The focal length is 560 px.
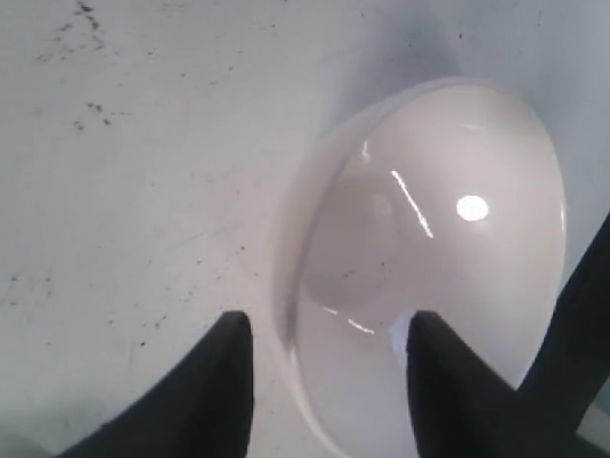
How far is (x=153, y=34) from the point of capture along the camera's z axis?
154 millimetres

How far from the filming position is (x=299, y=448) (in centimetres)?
21.0

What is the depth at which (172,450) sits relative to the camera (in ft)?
0.231

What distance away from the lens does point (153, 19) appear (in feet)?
0.503

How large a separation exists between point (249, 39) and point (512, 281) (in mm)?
120

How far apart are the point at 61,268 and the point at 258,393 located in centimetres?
8.0

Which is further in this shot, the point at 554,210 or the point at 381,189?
the point at 381,189

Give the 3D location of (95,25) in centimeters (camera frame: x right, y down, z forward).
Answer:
(-5.4, -5.3, 14.5)

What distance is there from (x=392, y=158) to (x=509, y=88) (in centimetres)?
7.9

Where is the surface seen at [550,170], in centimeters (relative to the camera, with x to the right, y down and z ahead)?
(8.2, -2.0, 18.6)

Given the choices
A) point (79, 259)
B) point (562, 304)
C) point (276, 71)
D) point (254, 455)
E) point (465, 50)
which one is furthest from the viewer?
point (562, 304)

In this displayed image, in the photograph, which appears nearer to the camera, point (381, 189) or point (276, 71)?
point (276, 71)

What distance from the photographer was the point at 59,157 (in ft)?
0.481

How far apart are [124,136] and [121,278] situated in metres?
0.040

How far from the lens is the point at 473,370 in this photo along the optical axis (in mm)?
91

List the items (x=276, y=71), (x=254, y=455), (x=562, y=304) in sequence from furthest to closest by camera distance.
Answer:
1. (x=562, y=304)
2. (x=254, y=455)
3. (x=276, y=71)

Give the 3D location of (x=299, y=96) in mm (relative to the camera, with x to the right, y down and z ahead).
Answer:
(-2, -44, 184)

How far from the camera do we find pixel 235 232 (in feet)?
0.588

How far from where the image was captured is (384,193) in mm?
211

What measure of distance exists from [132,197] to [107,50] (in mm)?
40

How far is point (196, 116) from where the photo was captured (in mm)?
165

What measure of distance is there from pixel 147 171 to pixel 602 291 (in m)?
0.269

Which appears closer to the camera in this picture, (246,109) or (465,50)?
(246,109)
